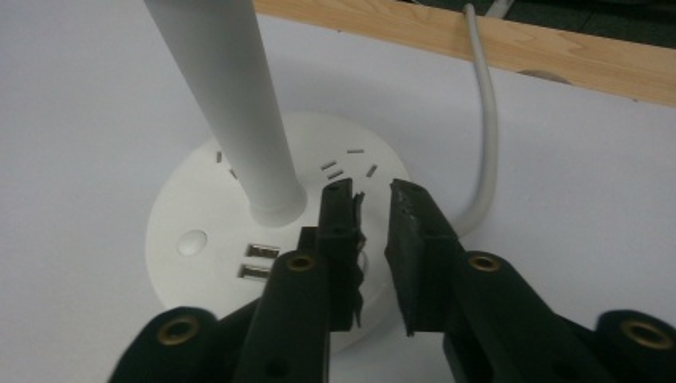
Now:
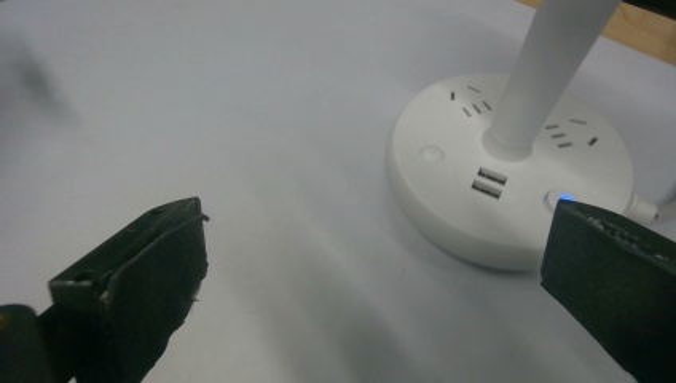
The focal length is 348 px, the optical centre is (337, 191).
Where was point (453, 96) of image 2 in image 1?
[220, 157]
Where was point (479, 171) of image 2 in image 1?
[248, 250]
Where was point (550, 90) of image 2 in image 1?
[261, 147]
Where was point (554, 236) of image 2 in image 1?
on the gripper
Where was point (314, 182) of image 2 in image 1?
[79, 311]
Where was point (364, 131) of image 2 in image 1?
[144, 220]
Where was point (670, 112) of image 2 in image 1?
[461, 105]
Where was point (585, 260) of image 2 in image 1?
on the gripper
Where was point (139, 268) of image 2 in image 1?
on the gripper
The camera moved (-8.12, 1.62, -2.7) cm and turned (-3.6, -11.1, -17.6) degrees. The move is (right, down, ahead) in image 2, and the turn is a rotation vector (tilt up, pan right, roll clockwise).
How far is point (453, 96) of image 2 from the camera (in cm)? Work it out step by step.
In image 1: (220, 157)
Lens distortion: small
With the camera's turn undone = (220, 157) rotated by (3.6, 11.1, 17.6) degrees = (308, 114)
Disparity in x = 308 − 453 = -145 px
Pixels from centre = 308 − 337 = -29 px
Depth = (focal length × move right − pixels from centre × move ahead) / disparity = (348 × (-8.12) − (-29) × (-2.7)) / (-145) = (-2825.76 − 78.3) / (-145) = -2904.06 / (-145) = 20.0 cm
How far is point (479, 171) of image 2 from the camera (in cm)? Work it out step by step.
In image 1: (248, 250)
Lens distortion: small
With the camera's turn undone = (248, 250) rotated by (3.6, 11.1, 17.6) degrees = (307, 208)
Disparity in x = 307 − 479 = -172 px
Pixels from centre = 307 − 337 = -30 px
Depth = (focal length × move right − pixels from centre × move ahead) / disparity = (348 × (-8.12) − (-30) × (-2.7)) / (-172) = (-2825.76 − 81) / (-172) = -2906.76 / (-172) = 16.9 cm
